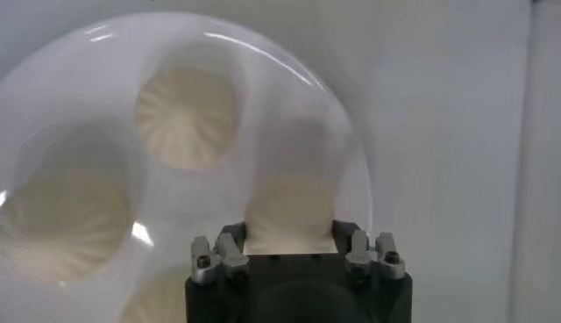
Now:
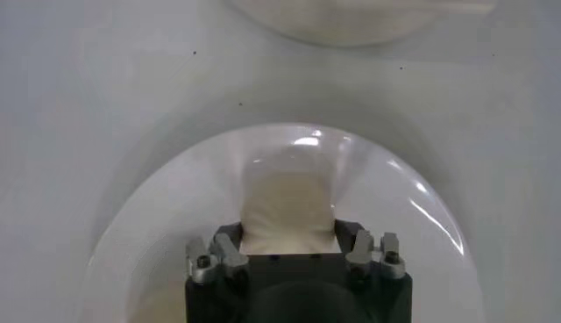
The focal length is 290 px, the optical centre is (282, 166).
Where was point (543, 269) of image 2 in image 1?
[438, 189]
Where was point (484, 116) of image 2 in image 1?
[399, 42]
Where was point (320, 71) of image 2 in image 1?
out of view
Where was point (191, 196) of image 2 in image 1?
[89, 83]
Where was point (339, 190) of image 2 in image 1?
[249, 94]
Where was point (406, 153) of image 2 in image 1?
[320, 69]
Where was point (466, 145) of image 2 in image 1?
[380, 68]
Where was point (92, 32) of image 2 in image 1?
out of view
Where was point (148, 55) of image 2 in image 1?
out of view
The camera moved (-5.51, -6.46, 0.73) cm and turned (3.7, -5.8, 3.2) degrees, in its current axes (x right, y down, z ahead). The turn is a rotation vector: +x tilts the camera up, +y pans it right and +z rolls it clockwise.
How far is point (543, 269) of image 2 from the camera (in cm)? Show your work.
Match in image 1: (438, 189)
Lens distortion: small
Corrected for the turn = (438, 189) rotated by (-3.7, 5.8, -3.2) degrees = (481, 200)
Shift in y = 200 - 269 = -69 px
Pixels from centre = 200 - 166 = 34 px
Depth = (focal length * move down - pixels from centre * move ahead) / shift = (290 * (-6.46) - 34 * 0.73) / (-69) = (-1873.4 - 24.82) / (-69) = -1898.22 / (-69) = 27.5 cm
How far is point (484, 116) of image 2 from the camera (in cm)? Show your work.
Match in image 1: (399, 42)
Lens distortion: small
Corrected for the turn = (399, 42) rotated by (-3.7, 5.8, -3.2) degrees = (424, 51)
Shift in y = 51 - 116 = -65 px
Pixels from centre = 51 - 166 = -115 px
Depth = (focal length * move down - pixels from centre * move ahead) / shift = (290 * (-6.46) - (-115) * 0.73) / (-65) = (-1873.4 - (-83.95)) / (-65) = -1789.45 / (-65) = 27.5 cm
